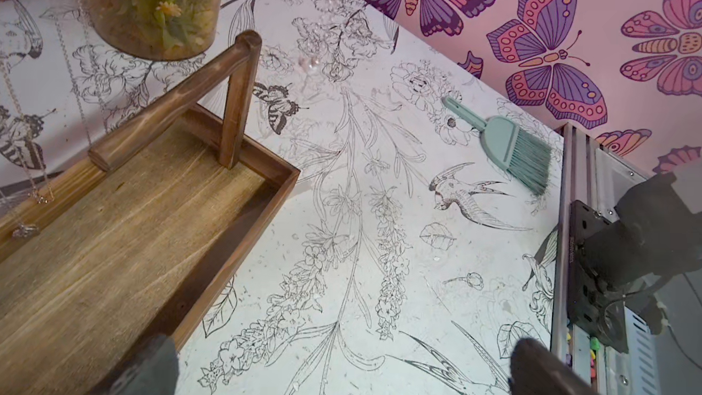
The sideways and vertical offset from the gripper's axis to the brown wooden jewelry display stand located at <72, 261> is 21.3cm left and 10.9cm down.
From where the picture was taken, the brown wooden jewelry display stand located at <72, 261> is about 28.1cm away.
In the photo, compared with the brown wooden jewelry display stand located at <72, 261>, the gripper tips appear lower.
